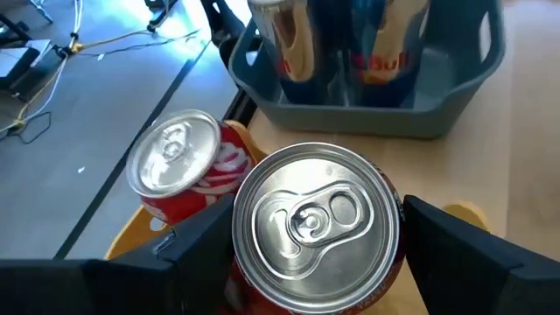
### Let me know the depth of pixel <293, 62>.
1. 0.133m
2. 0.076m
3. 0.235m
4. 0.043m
3. 0.235m

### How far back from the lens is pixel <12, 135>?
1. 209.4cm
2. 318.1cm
1. 209.4cm

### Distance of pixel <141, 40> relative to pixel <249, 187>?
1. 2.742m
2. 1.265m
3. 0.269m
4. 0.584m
1. 2.742m

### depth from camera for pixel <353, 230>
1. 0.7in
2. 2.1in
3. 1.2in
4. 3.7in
4. 3.7in

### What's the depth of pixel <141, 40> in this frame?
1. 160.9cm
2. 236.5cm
2. 236.5cm

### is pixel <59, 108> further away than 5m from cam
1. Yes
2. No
2. No

